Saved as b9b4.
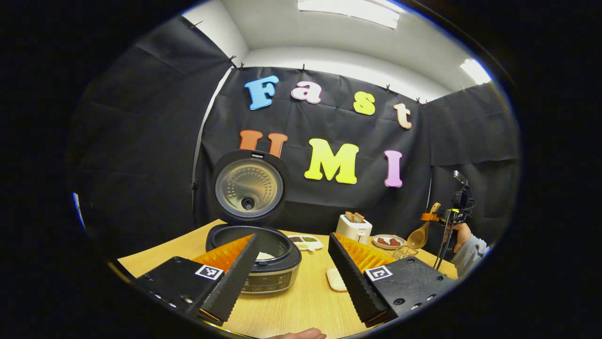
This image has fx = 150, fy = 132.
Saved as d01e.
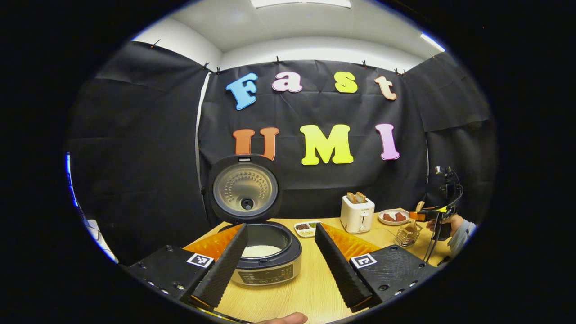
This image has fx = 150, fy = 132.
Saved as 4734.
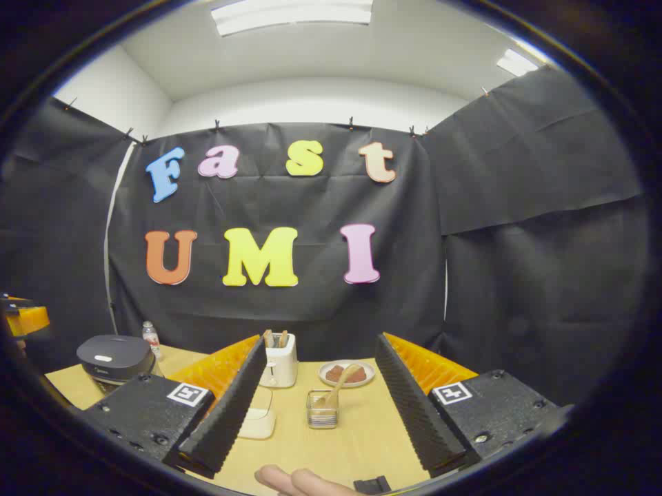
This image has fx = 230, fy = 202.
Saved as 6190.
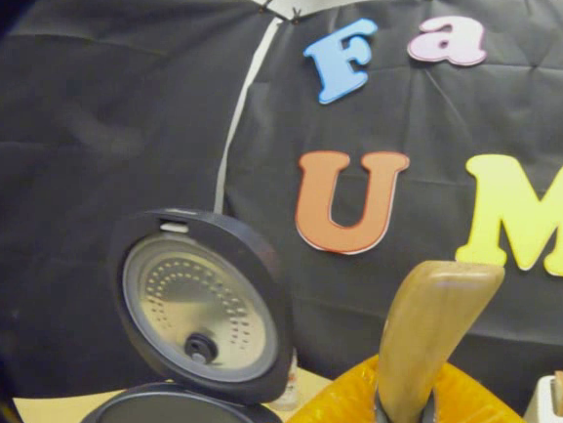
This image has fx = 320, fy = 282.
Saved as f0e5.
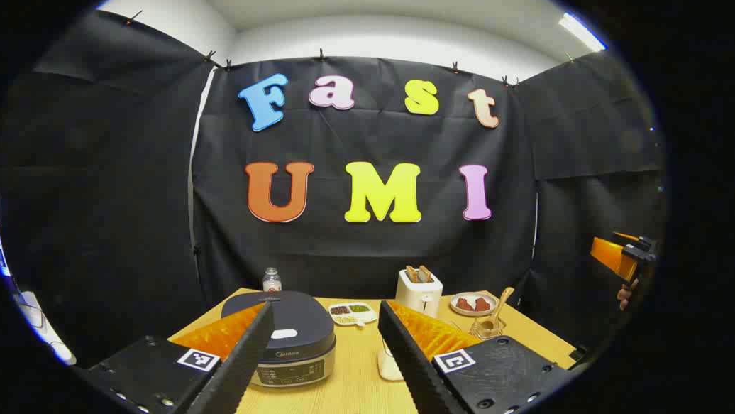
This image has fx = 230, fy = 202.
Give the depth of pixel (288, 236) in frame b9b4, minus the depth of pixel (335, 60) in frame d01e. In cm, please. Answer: -20.7
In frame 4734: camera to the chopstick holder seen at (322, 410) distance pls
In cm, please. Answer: 37.2
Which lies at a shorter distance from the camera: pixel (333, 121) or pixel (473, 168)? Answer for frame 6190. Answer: pixel (473, 168)
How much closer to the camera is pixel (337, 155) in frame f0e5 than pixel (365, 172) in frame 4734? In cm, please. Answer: 15.4
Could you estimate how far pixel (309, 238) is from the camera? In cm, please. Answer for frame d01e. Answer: 52.8
